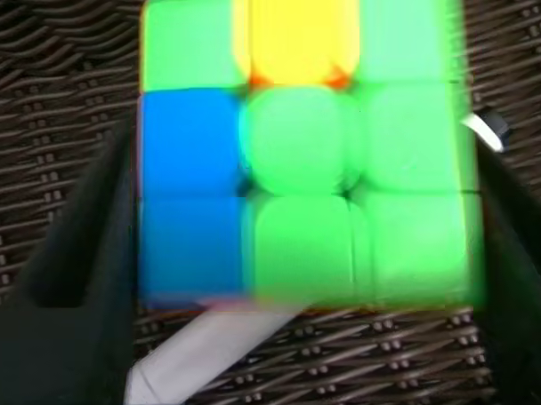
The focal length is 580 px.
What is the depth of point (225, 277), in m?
0.10
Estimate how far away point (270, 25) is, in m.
0.10
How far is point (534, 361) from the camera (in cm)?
8.3
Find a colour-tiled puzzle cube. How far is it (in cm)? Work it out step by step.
Pixel: (310, 193)
Opposite edges: (139, 147), (472, 142)
Size in pixels = √((472 − 139)² + (147 − 142)²) = 333 px
True size ≈ 5.8 cm
Depth = focal length × true size ÷ size in pixels = 580 × 5.8 ÷ 333 = 10.1 cm
